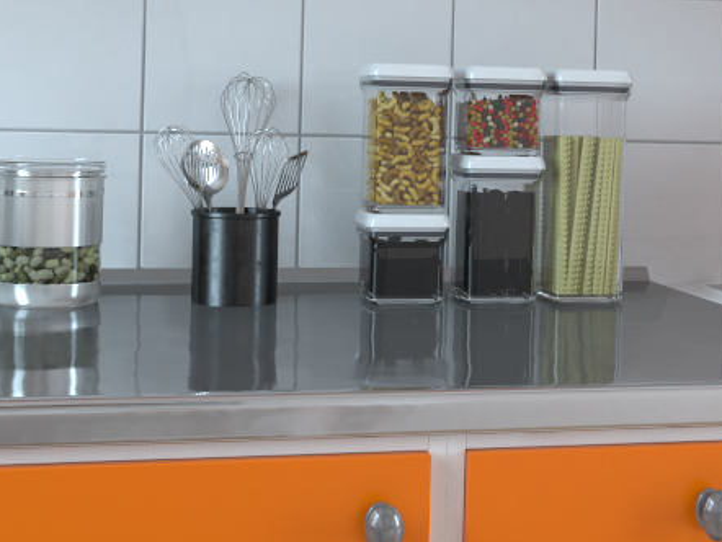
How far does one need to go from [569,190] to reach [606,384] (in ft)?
1.59

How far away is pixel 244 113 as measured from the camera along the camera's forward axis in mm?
1729

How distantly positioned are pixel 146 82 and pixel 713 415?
2.74 ft

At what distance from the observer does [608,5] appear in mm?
1796

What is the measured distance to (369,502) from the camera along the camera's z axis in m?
1.11

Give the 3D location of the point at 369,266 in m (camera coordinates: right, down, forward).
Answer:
(0.01, -0.01, 1.57)

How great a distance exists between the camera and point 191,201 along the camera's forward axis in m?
1.57

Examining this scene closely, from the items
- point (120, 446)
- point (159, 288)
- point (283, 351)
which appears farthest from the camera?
point (159, 288)

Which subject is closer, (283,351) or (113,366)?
(113,366)

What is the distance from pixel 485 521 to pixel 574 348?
9.3 inches

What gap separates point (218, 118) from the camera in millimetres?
1724

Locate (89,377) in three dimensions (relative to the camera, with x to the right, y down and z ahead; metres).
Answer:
(-0.21, 0.08, 1.14)

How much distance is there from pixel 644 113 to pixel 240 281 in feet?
1.97

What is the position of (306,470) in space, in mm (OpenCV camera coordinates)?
(-40, 147, 1101)

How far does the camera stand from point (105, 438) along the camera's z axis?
107 centimetres

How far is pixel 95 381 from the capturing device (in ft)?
3.71

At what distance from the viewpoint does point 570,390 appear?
1.13 m

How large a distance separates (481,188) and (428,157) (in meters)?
0.07

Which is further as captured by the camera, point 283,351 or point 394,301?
point 394,301

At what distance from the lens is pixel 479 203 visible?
1.58 metres

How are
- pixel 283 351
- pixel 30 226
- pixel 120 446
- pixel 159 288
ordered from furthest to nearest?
pixel 159 288, pixel 30 226, pixel 283 351, pixel 120 446

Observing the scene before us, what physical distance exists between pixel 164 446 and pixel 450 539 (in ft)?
0.76
